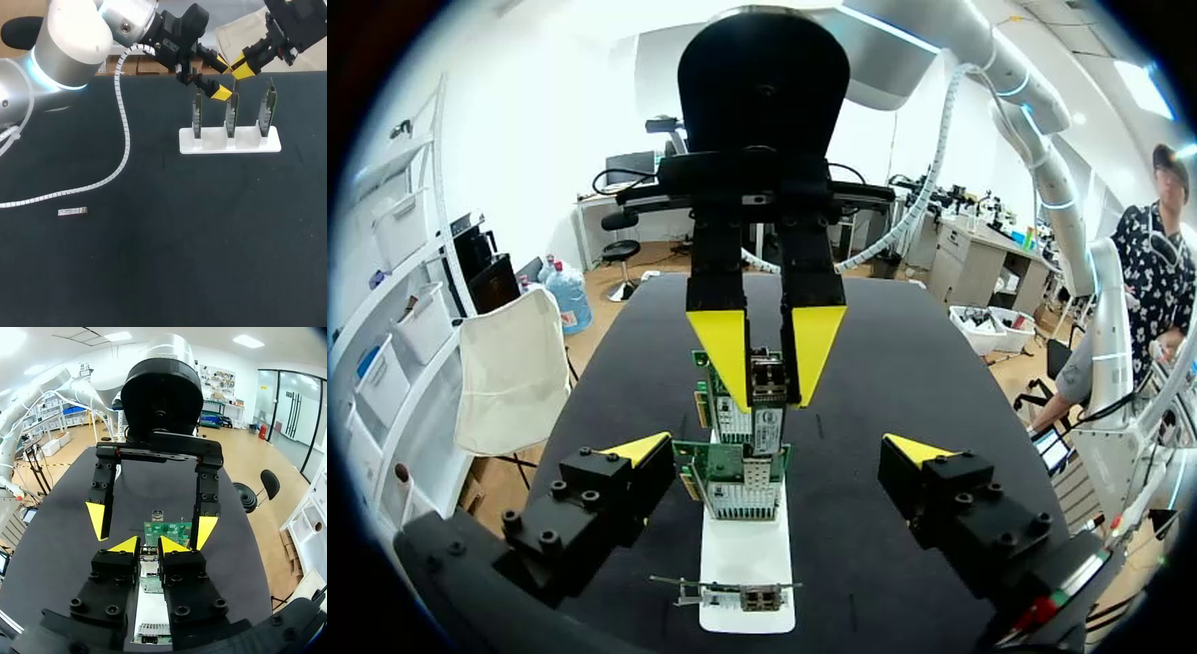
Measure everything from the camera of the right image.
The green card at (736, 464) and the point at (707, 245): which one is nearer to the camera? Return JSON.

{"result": "point at (707, 245)"}

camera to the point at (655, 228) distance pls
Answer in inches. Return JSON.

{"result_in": 113.7}

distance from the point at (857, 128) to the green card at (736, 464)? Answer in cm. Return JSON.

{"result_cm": 304.9}

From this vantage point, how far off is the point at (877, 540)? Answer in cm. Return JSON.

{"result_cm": 21.2}

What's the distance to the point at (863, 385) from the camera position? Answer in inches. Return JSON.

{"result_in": 15.2}

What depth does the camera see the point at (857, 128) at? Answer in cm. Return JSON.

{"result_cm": 221.1}

